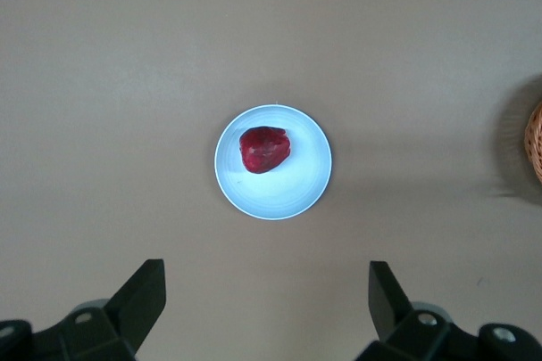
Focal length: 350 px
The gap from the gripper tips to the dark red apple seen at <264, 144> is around 380 mm.
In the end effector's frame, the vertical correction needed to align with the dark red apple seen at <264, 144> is 39 mm up.
